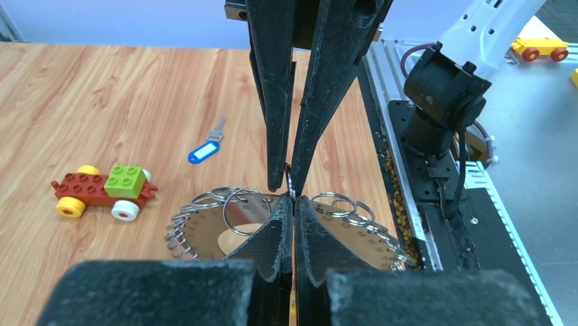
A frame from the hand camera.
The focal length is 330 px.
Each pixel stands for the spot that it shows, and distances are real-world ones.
[request] Report the point-to-point distance between the spot at (221, 39) and the spot at (367, 146).
[reply] 41.3 cm
[request] I want to know how far the spot at (284, 119) is from the spot at (102, 179).
[reply] 34.4 cm
[request] what's the real distance the spot at (445, 125) to the spot at (557, 22)
[reply] 315.0 cm
